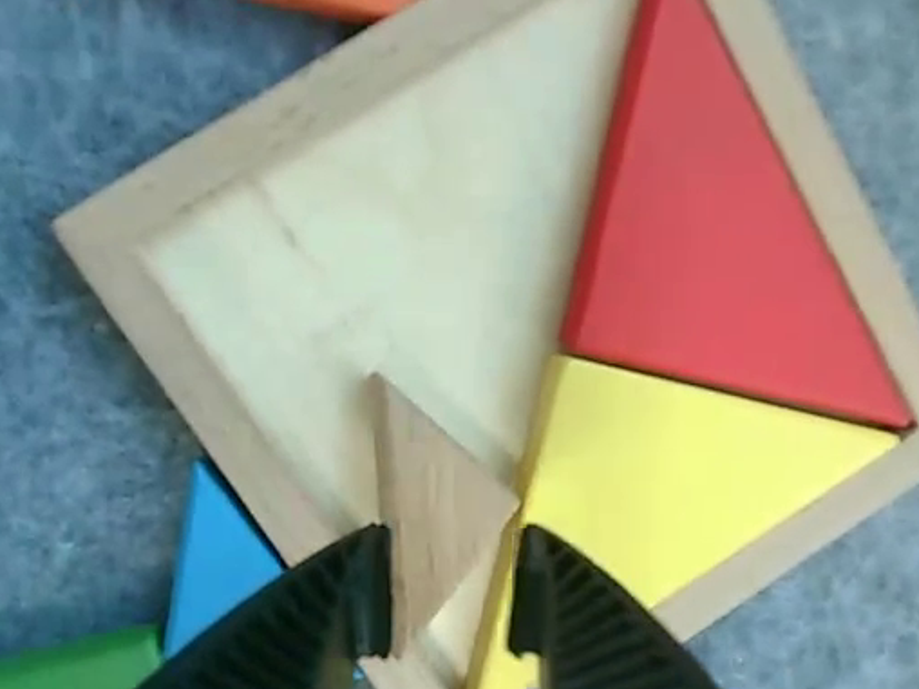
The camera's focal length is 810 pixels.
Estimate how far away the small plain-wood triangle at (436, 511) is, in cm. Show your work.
Real size ≈ 2.4 cm
Endpoints: (381, 517), (518, 503)
Size in the image = √((518 - 381)² + (517 - 503)²) = 138 px
Depth = focal length × real size / size in the image = 810 × 2.4 / 138 = 14.1 cm
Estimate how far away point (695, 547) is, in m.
0.154
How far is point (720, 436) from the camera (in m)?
0.151
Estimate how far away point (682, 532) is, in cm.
15.3
